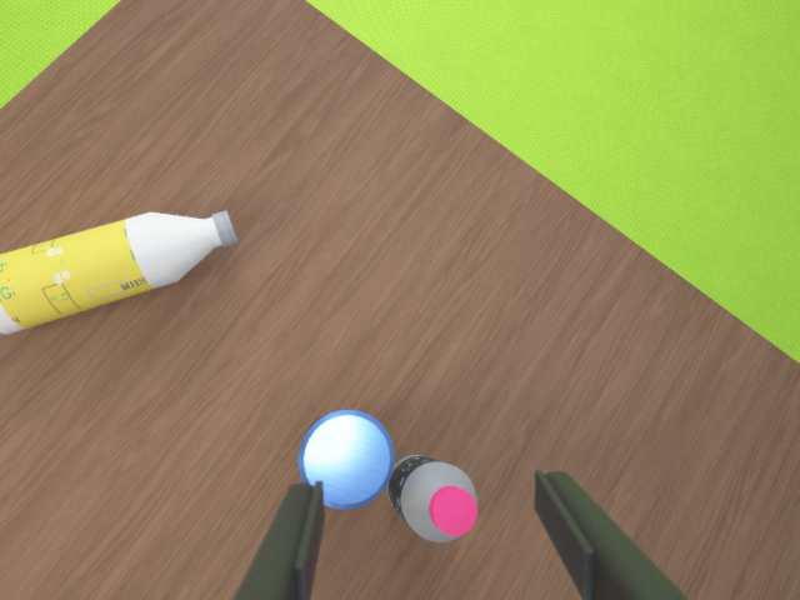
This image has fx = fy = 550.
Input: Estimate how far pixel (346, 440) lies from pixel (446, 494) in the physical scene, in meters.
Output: 0.08 m
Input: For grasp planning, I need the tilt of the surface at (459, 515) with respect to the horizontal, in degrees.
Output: 0 deg
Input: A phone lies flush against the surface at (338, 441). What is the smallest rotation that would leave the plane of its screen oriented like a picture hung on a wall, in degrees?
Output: 90 deg
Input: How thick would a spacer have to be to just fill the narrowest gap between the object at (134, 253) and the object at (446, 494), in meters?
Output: 0.24 m
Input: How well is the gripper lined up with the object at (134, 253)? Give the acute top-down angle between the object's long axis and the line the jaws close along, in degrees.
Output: 19 deg
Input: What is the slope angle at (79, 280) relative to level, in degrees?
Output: 32 deg
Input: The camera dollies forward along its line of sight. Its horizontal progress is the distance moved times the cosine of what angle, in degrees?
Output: 75 deg
